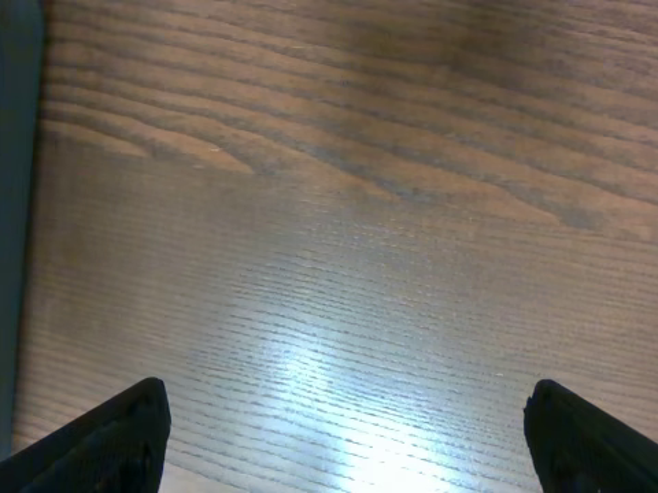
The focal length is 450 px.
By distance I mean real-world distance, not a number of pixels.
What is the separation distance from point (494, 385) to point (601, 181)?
0.119 m

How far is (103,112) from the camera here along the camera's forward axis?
0.819ft

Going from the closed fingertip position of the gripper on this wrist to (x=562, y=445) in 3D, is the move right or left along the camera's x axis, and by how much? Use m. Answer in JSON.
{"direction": "right", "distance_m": 0.040}

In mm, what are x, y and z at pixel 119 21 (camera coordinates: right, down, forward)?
(-114, -123, 244)

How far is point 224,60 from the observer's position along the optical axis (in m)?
0.239

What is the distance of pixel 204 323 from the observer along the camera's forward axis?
0.252m

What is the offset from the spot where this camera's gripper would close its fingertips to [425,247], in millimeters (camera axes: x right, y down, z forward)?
(49, -33, 137)

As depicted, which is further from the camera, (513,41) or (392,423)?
(392,423)

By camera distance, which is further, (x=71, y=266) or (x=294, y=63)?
(x=71, y=266)

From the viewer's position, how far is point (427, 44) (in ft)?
0.736

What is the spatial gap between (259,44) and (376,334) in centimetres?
16.6

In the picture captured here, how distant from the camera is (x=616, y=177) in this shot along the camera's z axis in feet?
0.713

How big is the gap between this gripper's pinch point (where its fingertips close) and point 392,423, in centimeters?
16.4

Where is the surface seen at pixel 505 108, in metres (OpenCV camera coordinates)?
(0.089, -0.070, 0.222)

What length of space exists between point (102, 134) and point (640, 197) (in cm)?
28.7

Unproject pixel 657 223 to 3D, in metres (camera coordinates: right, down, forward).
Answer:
(0.165, -0.011, 0.216)

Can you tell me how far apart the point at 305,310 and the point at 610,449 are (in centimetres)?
18.7

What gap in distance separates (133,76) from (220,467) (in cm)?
22.6

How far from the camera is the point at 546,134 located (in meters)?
0.220

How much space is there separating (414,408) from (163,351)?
14.4 cm

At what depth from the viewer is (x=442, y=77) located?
225mm

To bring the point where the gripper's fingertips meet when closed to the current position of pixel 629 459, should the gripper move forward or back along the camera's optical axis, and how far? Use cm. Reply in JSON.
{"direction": "back", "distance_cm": 3.5}

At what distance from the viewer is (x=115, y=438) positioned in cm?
8.0

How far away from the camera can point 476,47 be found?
221 mm
